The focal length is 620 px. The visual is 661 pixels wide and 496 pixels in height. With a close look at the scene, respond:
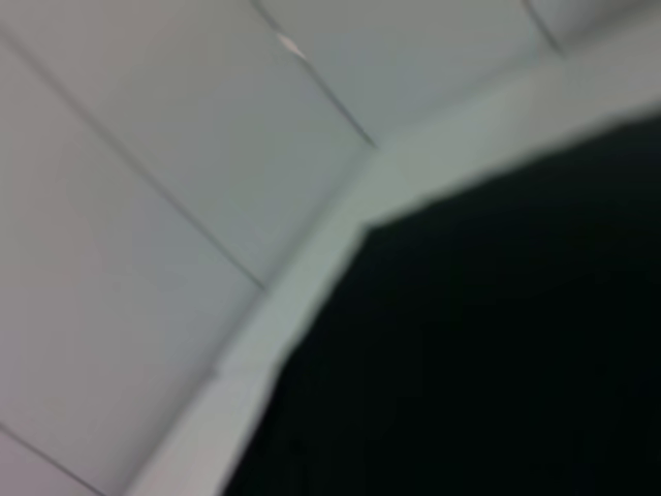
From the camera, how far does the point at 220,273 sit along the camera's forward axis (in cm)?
103.4

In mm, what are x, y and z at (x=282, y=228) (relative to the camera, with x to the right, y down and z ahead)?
(-97, -38, 1119)

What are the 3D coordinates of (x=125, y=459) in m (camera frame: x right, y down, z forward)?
(-0.302, 0.299, 0.903)

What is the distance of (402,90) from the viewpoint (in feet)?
3.71

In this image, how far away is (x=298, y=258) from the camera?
104.5cm

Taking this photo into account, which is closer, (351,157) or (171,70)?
(171,70)

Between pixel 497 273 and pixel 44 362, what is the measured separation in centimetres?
62.7

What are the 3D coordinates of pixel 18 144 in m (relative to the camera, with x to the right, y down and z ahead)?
(-0.438, -0.146, 0.869)

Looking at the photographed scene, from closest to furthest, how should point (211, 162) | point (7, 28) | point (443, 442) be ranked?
1. point (443, 442)
2. point (7, 28)
3. point (211, 162)

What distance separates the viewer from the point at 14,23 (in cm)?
88.4

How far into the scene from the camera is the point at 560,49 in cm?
94.1

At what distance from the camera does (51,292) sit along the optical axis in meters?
0.87

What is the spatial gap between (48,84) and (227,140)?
28.6 cm

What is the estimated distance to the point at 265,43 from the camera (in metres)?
1.14

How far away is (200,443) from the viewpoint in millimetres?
781

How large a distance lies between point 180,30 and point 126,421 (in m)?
0.62

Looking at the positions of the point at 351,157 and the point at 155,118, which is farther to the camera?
the point at 351,157

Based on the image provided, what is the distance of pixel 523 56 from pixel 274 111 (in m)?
0.43

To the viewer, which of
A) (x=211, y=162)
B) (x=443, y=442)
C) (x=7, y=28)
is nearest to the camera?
(x=443, y=442)

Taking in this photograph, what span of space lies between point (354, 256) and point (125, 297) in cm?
35.3

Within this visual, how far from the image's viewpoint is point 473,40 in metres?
1.00

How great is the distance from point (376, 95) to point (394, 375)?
71.2 centimetres
